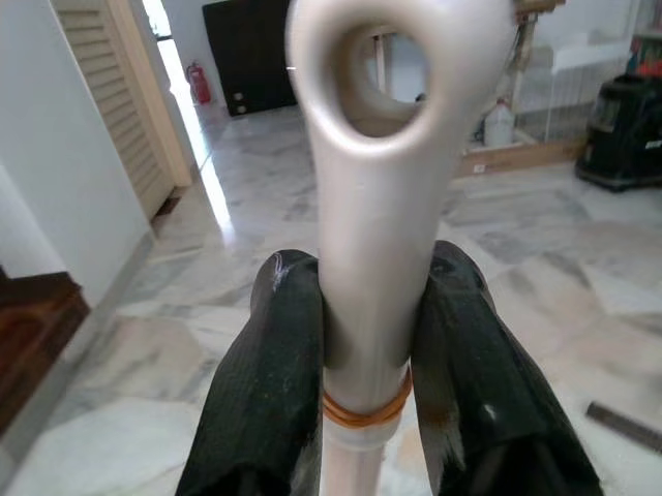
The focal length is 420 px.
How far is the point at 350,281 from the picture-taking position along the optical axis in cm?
7.4

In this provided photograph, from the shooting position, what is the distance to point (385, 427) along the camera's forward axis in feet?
0.39

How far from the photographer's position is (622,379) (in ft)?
3.19

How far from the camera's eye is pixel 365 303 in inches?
3.00

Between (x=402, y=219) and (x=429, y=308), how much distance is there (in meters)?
0.02

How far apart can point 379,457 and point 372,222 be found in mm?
106

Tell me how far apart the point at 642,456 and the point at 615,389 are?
5.61 inches

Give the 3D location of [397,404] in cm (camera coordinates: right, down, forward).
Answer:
(1.6, 4.0, 10.8)

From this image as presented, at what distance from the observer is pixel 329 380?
0.09m

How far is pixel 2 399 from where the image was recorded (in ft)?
3.22

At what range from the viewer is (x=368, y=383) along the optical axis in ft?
0.30

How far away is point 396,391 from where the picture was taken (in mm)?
102

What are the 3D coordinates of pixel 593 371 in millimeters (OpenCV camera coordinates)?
(607, 295, 996)

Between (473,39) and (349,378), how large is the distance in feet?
0.22

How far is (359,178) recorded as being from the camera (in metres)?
0.06

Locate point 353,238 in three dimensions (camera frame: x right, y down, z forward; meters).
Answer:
(0.003, -0.001, 0.070)
